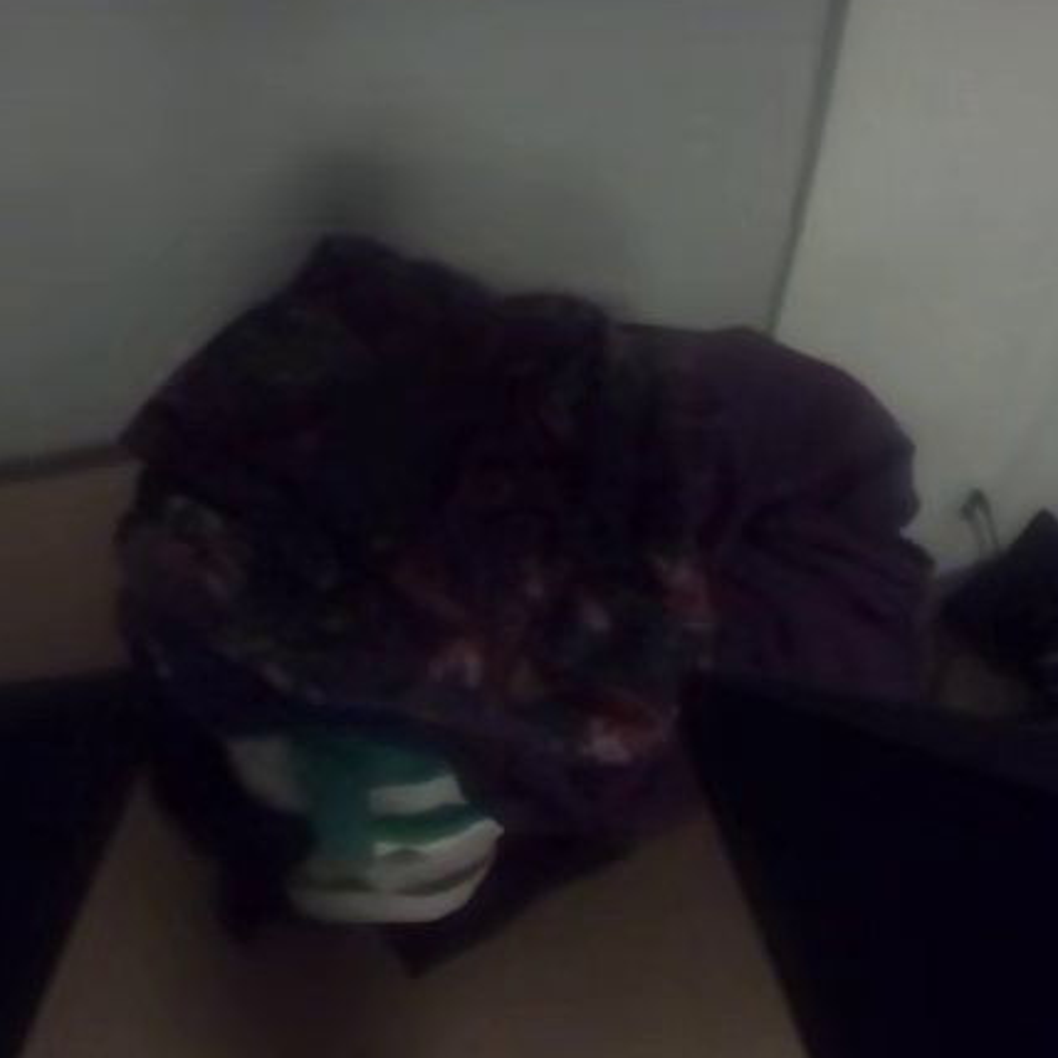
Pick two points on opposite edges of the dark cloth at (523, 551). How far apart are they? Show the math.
Actual size ~ 18.3 cm
Edges: (467, 792), (581, 303)
Size in the image = sqrt((581 - 467)**2 + (792 - 303)**2) = 502 px
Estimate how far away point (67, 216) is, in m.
0.59
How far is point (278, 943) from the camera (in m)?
0.38
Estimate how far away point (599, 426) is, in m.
0.26
